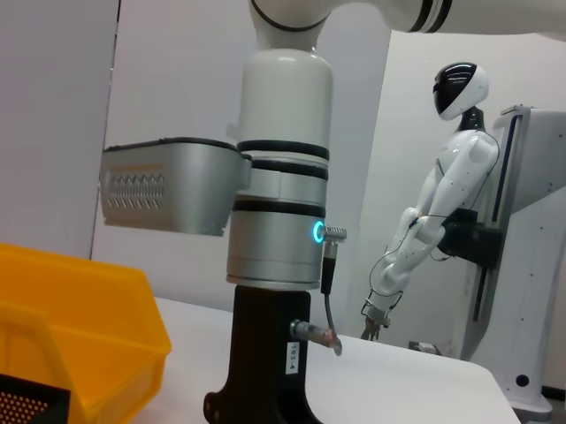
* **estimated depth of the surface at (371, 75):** 0.77 meters.
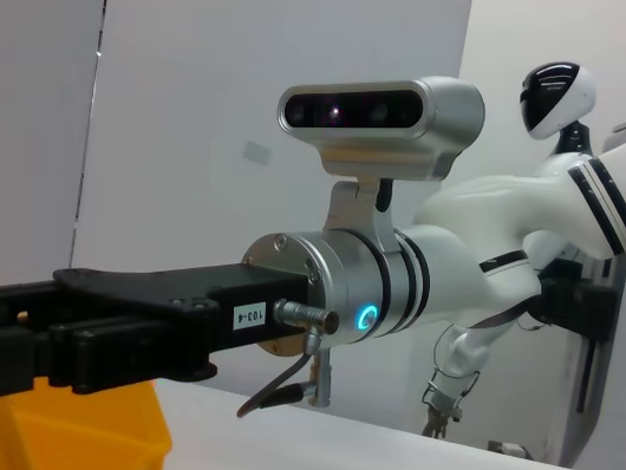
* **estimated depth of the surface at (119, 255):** 0.82 meters.
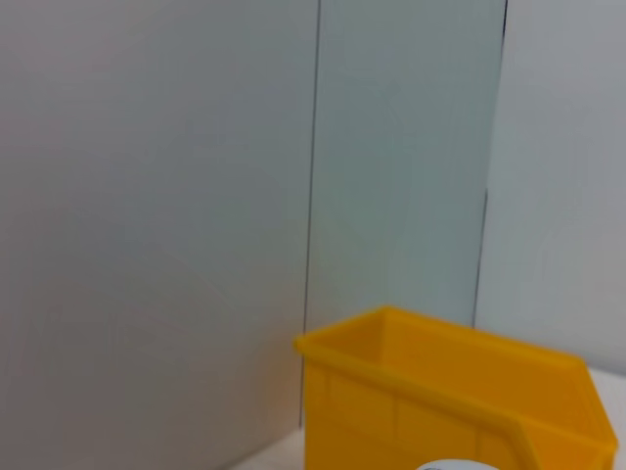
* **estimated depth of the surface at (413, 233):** 0.73 meters.
